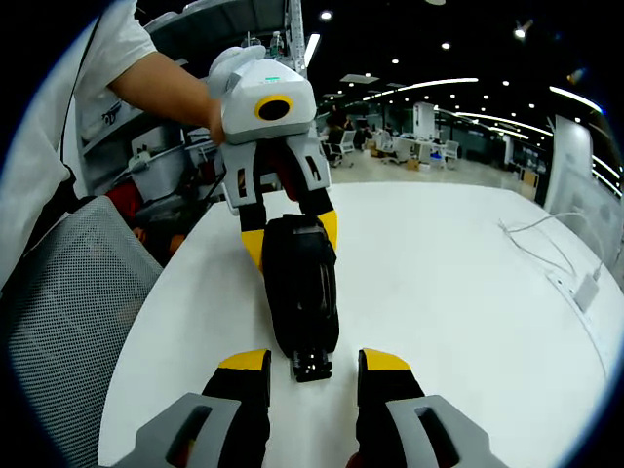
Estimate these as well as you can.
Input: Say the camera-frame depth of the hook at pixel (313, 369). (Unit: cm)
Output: 11.5 centimetres
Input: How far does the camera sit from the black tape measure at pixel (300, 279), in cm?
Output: 12.0 centimetres
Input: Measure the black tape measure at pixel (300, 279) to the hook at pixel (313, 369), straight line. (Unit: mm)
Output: 59 millimetres
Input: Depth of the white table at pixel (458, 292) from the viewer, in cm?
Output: 17.5 centimetres
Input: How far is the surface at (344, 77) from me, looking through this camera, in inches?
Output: 132.7 inches
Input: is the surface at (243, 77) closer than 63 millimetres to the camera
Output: no
